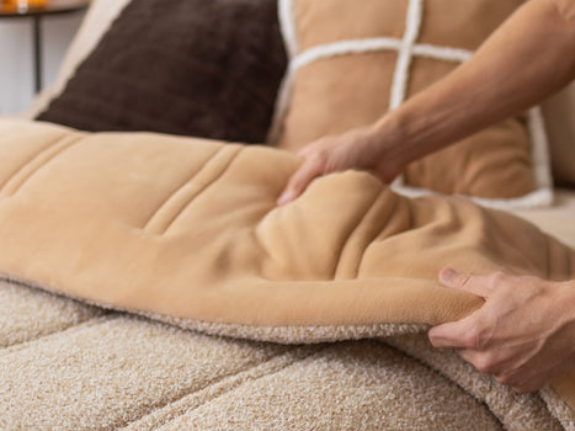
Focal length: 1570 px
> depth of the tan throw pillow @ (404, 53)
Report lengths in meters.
roughly 2.41 m
